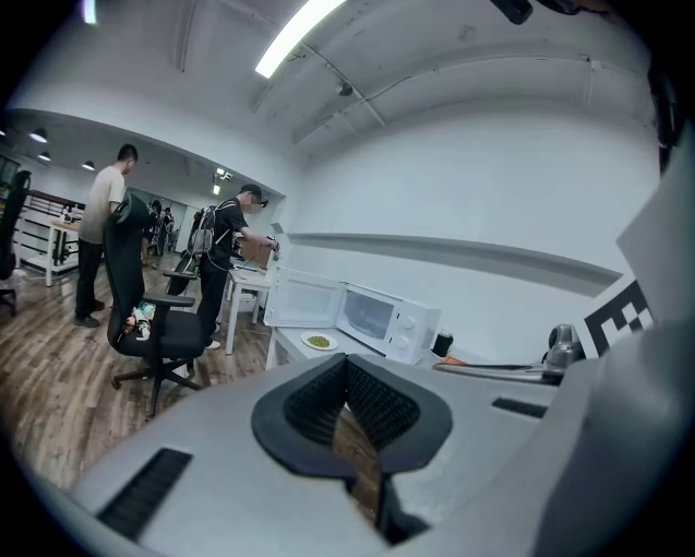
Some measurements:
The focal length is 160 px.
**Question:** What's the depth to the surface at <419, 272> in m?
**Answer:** 1.35

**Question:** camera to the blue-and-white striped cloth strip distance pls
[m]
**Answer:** Blue-and-white striped cloth strip not visible

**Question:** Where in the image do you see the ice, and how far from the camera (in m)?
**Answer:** Not in view

